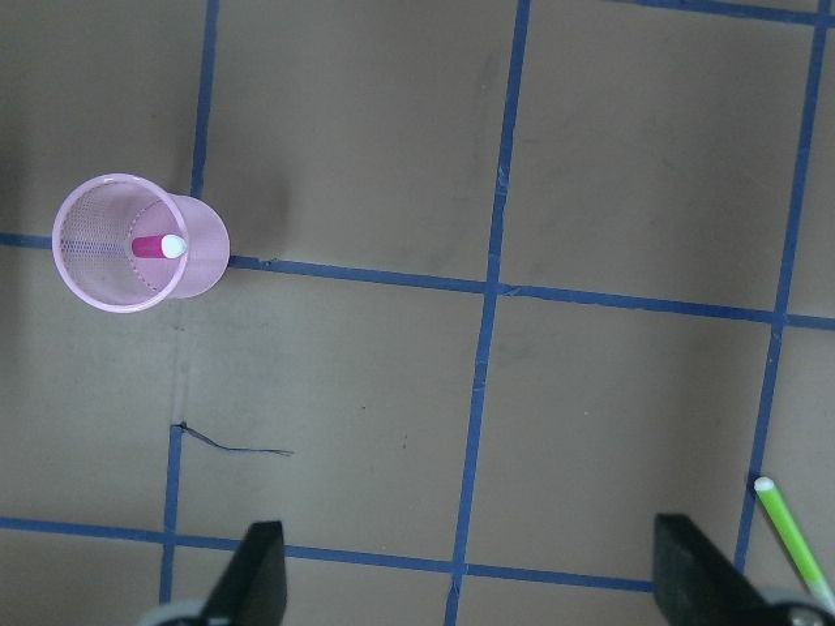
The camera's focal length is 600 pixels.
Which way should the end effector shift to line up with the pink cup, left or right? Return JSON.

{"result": "left"}

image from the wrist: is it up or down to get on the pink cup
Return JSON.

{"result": "up"}

